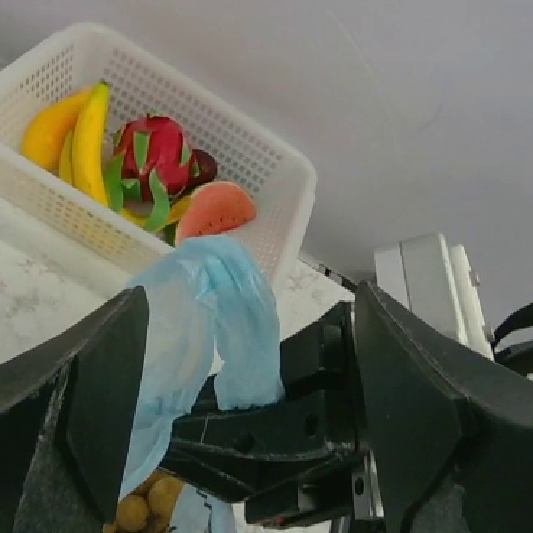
Operator: Figure out whether the translucent light-blue plastic bag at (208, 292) lies left or right of the hand.
Robot: Left.
Operator: How far ahead of the fingertips, along the gripper's axis, is the translucent light-blue plastic bag?
Robot: Around 1.3 cm.
